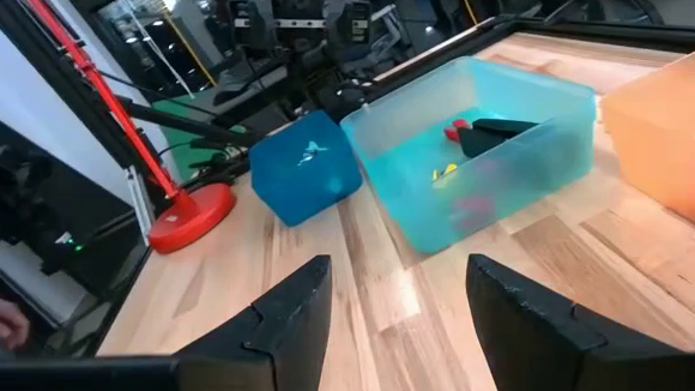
<question>is the point at (627,239) further away than 40 centimeters from cam
(1) Yes
(2) No</question>
<answer>2</answer>
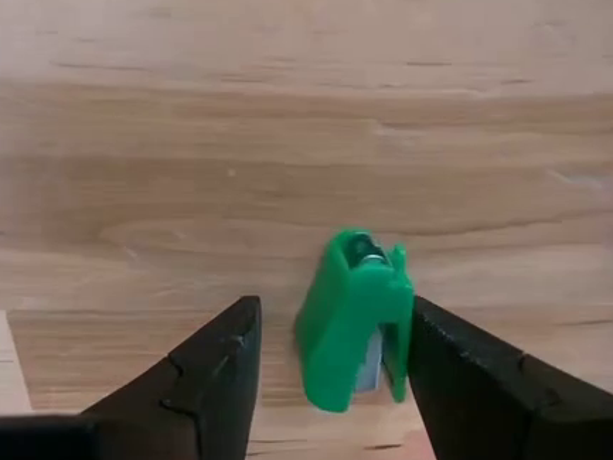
<question>is the point at (435,283) further away than 26 centimeters from cam
(1) No
(2) Yes</question>
<answer>1</answer>
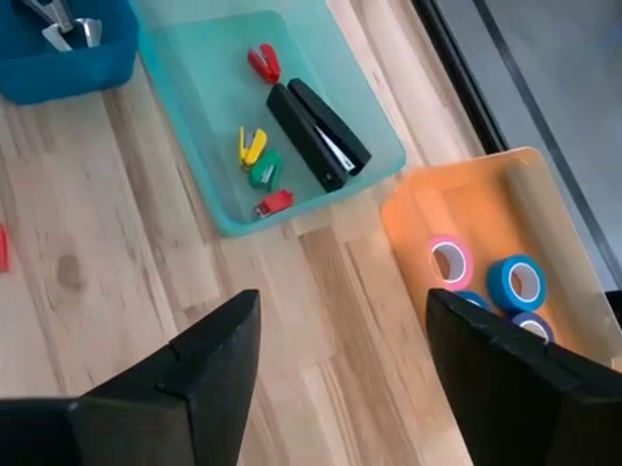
<question>is the point at (534,431) further away than 3 centimeters from cam
(1) Yes
(2) No</question>
<answer>1</answer>
